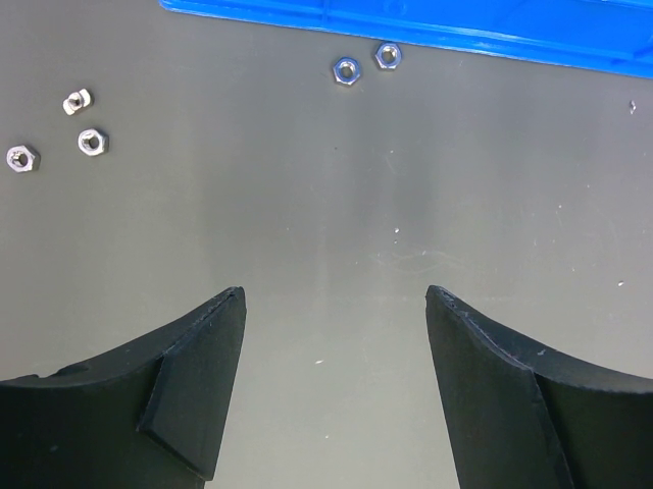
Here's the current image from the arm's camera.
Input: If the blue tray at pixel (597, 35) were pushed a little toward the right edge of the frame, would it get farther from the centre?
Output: Yes
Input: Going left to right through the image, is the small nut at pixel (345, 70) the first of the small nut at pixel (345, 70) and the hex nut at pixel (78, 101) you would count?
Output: No
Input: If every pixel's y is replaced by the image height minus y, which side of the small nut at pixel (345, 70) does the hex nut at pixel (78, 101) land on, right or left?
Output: Left
